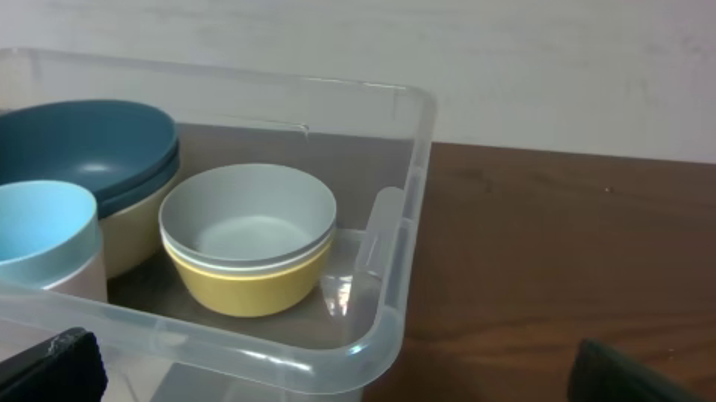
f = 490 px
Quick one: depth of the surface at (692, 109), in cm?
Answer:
53.6 cm
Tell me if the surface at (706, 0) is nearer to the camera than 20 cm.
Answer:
Nope
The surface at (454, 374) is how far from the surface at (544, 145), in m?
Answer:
0.354 m
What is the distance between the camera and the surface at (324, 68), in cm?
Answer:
55.2 cm
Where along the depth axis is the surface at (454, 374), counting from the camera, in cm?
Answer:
30.8 cm
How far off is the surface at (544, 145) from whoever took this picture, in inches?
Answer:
22.7 in
